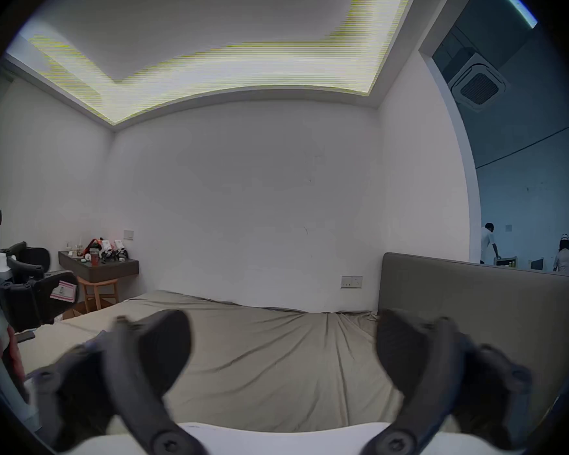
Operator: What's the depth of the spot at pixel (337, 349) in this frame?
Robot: 0.81 metres.
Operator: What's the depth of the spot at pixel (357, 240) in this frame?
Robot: 1.38 metres.
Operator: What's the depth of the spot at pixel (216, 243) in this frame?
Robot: 1.43 metres.
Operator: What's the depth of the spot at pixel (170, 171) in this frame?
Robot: 1.49 metres.
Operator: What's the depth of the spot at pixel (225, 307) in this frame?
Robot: 1.29 metres.
